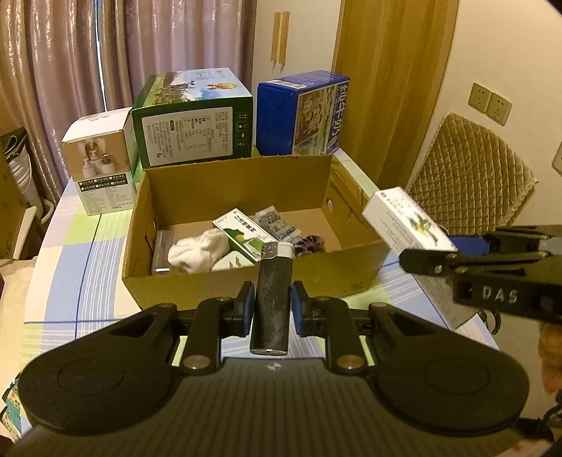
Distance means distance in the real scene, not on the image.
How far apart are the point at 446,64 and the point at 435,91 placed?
12.7 centimetres

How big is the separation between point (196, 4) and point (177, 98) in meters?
1.080

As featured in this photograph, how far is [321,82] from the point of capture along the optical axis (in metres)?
0.503

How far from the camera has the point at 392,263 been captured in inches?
17.97

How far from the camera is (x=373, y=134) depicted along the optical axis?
823mm

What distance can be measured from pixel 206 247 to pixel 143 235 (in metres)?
0.092

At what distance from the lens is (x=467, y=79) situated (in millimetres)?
643

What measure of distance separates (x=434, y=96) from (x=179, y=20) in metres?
1.205

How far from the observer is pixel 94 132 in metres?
0.373

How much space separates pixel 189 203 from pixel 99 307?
0.793ft

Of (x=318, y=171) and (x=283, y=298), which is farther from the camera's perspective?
(x=318, y=171)

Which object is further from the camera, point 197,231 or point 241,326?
point 197,231

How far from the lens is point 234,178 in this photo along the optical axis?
444mm

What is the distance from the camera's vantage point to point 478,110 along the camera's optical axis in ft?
2.114

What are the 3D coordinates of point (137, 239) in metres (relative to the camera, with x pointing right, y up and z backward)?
(-0.175, -0.020, -0.303)

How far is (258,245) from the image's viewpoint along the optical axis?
0.421 metres

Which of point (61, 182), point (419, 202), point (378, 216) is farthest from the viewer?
point (61, 182)

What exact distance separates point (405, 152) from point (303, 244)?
30.83 inches

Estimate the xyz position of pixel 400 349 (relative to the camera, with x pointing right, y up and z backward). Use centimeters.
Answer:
(3.5, -3.5, -6.1)

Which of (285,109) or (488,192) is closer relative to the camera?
(285,109)

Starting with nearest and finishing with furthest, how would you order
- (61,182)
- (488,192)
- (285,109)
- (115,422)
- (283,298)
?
(115,422), (283,298), (285,109), (488,192), (61,182)

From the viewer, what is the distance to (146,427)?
3.5 centimetres

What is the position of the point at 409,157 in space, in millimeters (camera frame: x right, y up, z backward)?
(568, 276, -976)
